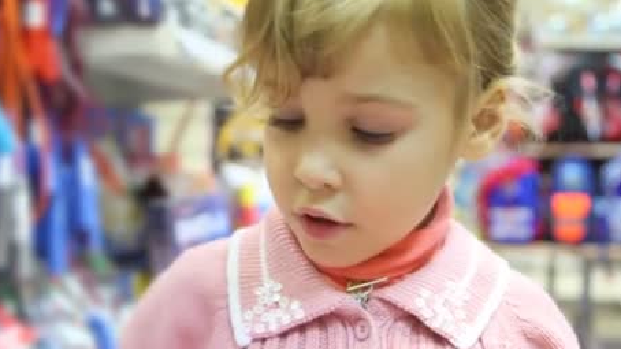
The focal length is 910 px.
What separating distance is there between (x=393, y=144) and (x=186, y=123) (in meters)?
1.25

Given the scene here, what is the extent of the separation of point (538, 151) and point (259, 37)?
2.87 meters

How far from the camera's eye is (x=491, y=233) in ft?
9.85

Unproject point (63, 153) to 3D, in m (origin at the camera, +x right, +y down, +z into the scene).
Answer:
(-0.35, -0.03, 1.28)

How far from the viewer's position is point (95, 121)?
1.41 m

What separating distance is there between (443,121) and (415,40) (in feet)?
0.19

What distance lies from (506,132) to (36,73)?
73cm

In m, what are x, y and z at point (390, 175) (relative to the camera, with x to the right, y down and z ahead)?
(0.05, 0.00, 0.57)

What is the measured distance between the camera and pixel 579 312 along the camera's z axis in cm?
305

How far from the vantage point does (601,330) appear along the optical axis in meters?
3.68

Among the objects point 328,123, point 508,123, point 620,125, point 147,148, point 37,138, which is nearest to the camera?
point 328,123

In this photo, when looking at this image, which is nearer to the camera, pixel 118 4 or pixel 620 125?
pixel 118 4

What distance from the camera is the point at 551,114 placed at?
3067 millimetres

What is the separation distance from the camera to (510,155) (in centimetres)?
303

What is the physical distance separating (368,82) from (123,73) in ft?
3.11

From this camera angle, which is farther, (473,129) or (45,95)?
(45,95)

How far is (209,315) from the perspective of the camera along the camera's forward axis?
63 cm

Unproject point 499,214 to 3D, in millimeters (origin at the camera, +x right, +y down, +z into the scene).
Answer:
(614, 129, 2973)

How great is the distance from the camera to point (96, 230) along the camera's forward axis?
1295mm

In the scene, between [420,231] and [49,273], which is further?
[49,273]

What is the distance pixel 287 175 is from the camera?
58cm

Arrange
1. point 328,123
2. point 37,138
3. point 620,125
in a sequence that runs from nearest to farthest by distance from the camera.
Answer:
point 328,123 → point 37,138 → point 620,125

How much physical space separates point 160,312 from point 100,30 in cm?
71
